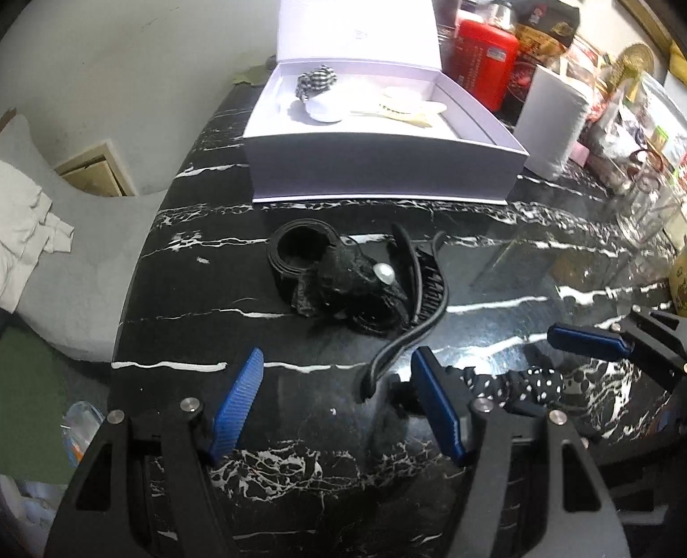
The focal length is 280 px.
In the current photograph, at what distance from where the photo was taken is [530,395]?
11.3 cm

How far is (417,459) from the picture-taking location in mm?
115

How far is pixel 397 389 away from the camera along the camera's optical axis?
13.5cm

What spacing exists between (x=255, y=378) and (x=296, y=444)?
0.045 m

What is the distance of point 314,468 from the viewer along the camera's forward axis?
111 millimetres

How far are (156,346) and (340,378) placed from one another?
11.4 centimetres

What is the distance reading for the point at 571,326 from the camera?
12.4 cm

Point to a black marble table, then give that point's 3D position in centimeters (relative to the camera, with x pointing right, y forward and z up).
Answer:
(204, 275), at (-9.2, 16.6, 0.2)

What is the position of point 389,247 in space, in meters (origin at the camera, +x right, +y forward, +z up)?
(0.031, 0.184, 0.021)

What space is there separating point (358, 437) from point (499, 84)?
48.2 centimetres

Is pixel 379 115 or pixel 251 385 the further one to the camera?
pixel 379 115

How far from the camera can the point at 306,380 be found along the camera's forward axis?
0.136m

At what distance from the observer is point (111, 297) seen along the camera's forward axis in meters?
0.433

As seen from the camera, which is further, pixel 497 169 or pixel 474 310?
pixel 497 169

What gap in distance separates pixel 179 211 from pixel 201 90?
48.7 centimetres

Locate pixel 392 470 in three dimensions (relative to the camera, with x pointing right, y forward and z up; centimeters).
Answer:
(2.5, 11.2, -9.6)

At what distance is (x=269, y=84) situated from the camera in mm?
221

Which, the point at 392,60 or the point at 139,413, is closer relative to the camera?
the point at 139,413
